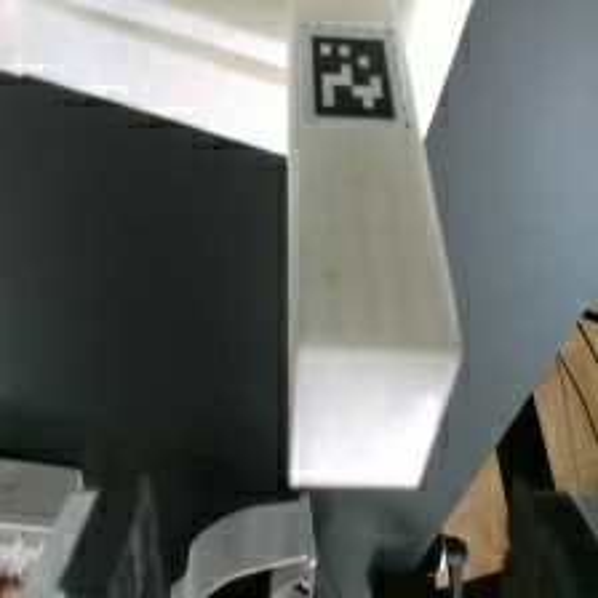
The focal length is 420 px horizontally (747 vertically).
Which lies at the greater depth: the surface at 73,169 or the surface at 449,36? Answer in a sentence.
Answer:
Of the surface at 73,169 and the surface at 449,36, the one farther from the camera is the surface at 73,169.
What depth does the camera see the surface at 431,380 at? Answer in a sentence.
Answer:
The estimated depth of the surface at 431,380 from the camera is 0.079m.
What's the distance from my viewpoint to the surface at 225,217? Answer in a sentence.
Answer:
From the viewpoint of this photo, the surface at 225,217 is 0.245m away.
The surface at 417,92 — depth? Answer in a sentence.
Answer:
The distance from the camera to the surface at 417,92 is 0.180m.
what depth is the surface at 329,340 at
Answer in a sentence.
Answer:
The surface at 329,340 sits 0.076m from the camera.
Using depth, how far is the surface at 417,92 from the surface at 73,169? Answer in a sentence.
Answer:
The real-world distance between the surface at 417,92 and the surface at 73,169 is approximately 0.178m.
